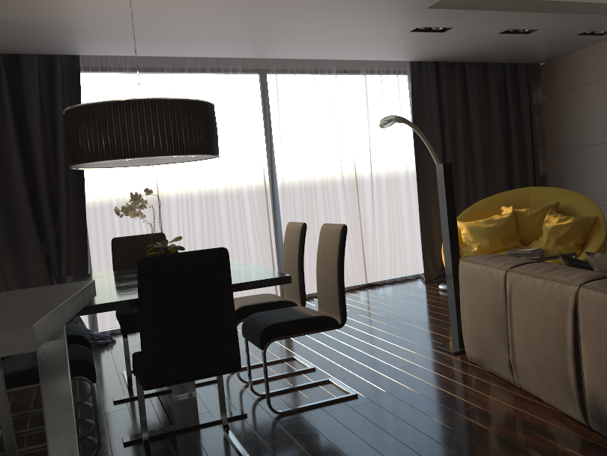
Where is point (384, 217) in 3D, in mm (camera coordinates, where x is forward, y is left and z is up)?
(7651, -949, 118)

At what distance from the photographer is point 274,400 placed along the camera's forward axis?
3853 mm

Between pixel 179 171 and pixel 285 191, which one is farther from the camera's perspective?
pixel 285 191

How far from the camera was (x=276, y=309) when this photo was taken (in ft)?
14.0

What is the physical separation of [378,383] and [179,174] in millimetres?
3569

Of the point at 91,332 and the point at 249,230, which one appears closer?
the point at 91,332

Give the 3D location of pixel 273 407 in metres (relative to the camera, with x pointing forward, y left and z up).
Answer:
(3.72, 0.16, -0.99)

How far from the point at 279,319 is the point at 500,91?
5.48 m

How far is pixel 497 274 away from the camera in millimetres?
3524

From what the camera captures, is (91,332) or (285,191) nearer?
(91,332)

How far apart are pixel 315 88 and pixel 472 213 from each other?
7.29 ft

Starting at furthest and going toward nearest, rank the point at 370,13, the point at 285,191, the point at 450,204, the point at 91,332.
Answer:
1. the point at 285,191
2. the point at 91,332
3. the point at 370,13
4. the point at 450,204

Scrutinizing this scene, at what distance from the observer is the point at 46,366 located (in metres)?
1.69

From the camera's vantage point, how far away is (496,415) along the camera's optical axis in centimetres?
315

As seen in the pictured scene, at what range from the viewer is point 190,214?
22.1ft

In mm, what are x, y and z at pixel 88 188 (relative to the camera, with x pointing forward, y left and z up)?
(6358, 1961, 368)

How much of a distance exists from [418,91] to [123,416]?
16.3 ft

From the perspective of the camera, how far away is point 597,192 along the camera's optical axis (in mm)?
7177

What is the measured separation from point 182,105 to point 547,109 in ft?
19.3

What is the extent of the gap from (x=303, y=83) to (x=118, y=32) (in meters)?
2.48

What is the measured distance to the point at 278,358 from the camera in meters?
4.81

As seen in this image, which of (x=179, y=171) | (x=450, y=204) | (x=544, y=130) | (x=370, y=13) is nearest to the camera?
(x=450, y=204)

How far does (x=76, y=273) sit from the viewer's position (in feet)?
20.4
